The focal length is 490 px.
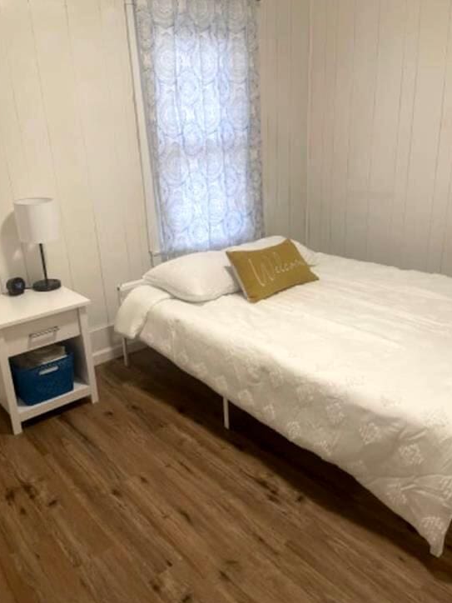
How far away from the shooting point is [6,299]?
99.8 inches

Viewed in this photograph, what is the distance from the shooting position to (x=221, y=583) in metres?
1.59

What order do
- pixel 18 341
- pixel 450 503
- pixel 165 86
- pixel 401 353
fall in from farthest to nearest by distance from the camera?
pixel 165 86, pixel 18 341, pixel 401 353, pixel 450 503

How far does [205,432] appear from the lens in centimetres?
238

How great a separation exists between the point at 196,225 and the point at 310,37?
169 cm

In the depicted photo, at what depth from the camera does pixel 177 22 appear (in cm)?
285

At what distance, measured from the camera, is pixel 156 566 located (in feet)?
5.44

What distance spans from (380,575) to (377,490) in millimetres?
263

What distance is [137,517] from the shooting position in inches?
73.9

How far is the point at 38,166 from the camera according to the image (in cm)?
263

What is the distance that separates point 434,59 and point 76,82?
2.10 metres

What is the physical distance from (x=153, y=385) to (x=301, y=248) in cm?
127

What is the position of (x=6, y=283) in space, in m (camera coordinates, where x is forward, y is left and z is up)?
(2.63, 1.19, 0.10)

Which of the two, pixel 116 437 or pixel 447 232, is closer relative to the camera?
pixel 116 437

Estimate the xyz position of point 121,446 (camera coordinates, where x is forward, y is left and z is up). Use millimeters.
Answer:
(2299, 492, -687)

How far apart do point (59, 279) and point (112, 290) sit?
0.36m

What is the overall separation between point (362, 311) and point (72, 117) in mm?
1871

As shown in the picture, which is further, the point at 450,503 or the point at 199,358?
the point at 199,358

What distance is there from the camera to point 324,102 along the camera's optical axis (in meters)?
3.65

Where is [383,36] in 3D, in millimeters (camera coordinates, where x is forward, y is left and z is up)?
(3171, -1012, 1707)

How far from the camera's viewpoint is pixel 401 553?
1.68 meters

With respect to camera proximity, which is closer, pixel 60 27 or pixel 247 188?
pixel 60 27

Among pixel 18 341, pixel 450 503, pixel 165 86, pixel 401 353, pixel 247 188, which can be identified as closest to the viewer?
pixel 450 503
